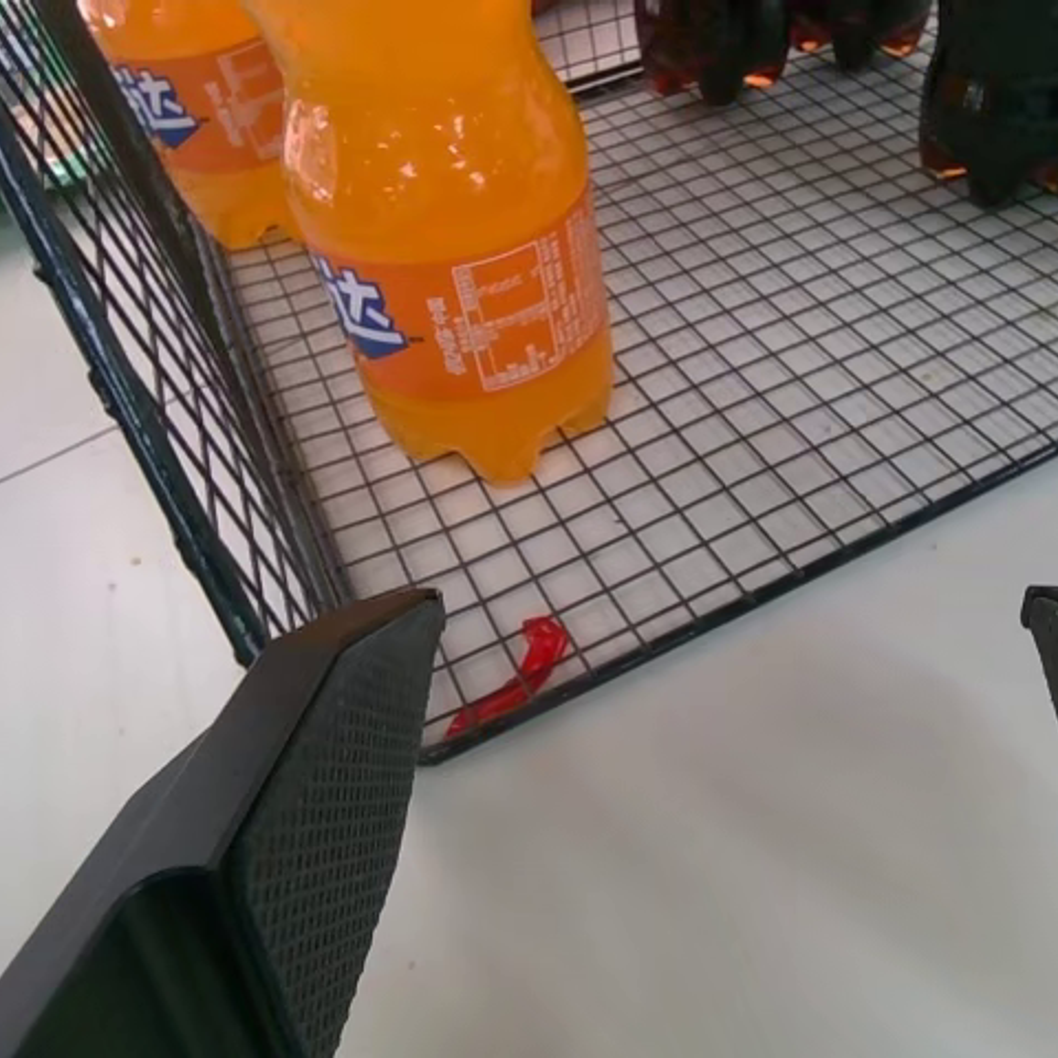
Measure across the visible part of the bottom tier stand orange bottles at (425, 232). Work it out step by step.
Physical size: about 5.8 cm
Opposite edges: (314, 257), (592, 195)
Size in the image = sqrt((592 - 314)^2 + (257 - 195)^2) = 285 px
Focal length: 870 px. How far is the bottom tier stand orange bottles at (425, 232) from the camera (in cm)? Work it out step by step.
Depth = focal length * physical size / size in the image = 870 * 5.8 / 285 = 17.7 cm
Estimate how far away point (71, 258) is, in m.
0.104
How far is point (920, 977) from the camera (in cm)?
13.5
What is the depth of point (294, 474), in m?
0.228
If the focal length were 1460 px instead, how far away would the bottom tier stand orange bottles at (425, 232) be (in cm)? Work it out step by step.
Depth = focal length * physical size / size in the image = 1460 * 5.8 / 285 = 29.7 cm
